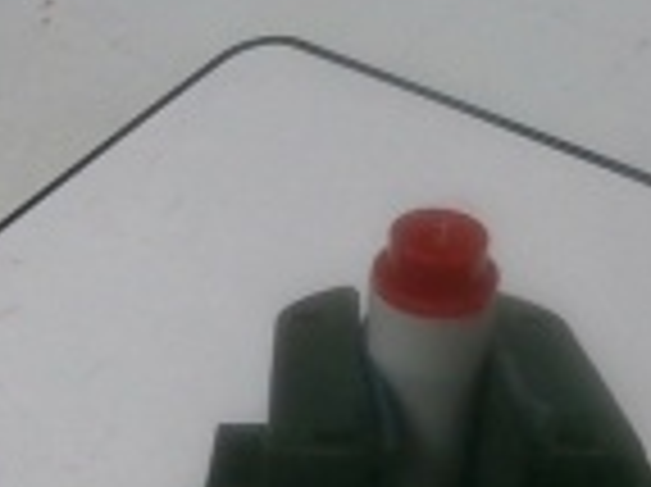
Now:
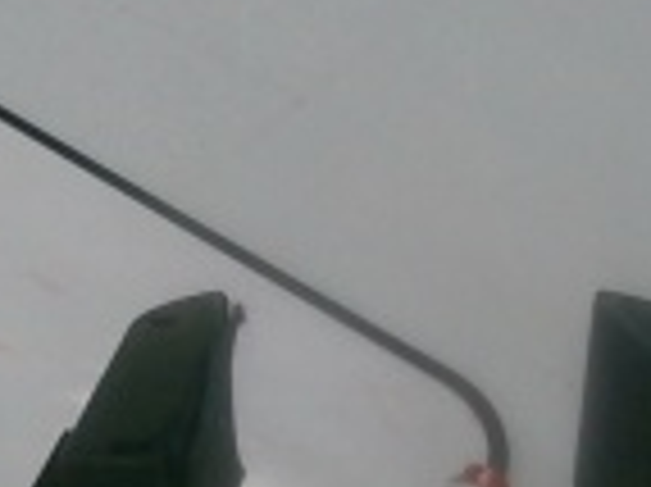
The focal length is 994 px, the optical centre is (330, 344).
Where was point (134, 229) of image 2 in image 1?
[525, 158]
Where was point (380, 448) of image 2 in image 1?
out of view
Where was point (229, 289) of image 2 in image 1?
[612, 194]
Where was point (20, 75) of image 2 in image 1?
[407, 54]
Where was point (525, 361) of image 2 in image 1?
out of view
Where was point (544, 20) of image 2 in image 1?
out of view
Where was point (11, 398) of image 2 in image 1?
hidden
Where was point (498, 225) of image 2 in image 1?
out of view
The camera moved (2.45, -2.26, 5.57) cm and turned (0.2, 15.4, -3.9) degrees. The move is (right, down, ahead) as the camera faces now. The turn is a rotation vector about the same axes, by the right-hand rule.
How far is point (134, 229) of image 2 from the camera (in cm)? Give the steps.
Match in image 1: (525, 158)
Lens distortion: small
With the camera's turn undone = (525, 158) rotated by (-0.2, -15.4, 3.9) degrees = (267, 169)
Parallax in x = 267 - 134 = 133 px
Pixels from centre = 267 - 330 = -63 px
Depth = (focal length · move right - pixels from centre · move ahead) / parallax = (994 · 2.45 - (-63) · 5.57) / 133 = (2435.3 - (-350.91)) / 133 = 2786.21 / 133 = 20.9 cm
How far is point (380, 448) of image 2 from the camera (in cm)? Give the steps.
Match in image 1: out of view, so can't triangulate
Depth ≈ 17.4 cm
